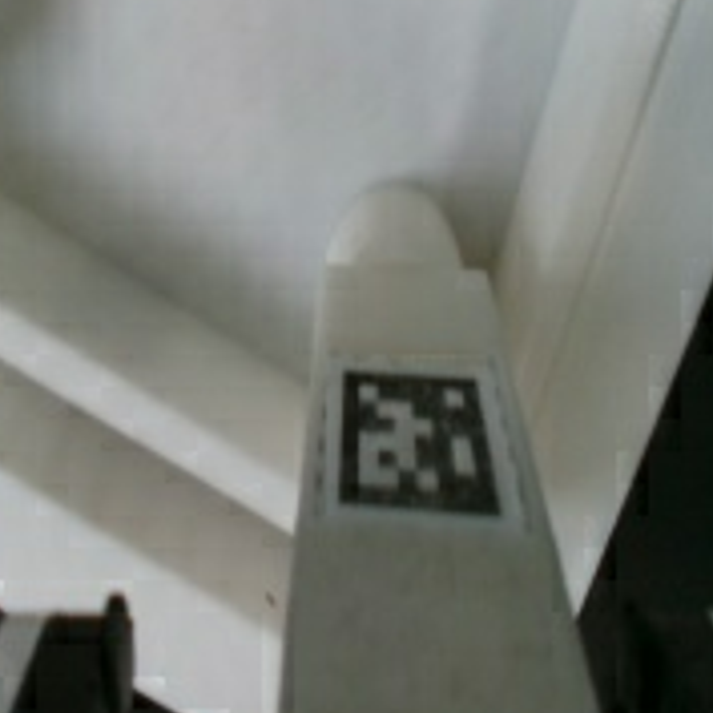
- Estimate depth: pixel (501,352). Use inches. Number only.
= 4.2
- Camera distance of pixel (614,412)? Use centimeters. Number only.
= 12.6
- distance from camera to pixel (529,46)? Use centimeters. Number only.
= 13.4
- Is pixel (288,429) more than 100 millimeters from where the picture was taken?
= Yes.
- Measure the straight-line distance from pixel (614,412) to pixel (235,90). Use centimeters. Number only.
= 8.6
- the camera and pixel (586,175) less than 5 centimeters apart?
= No.
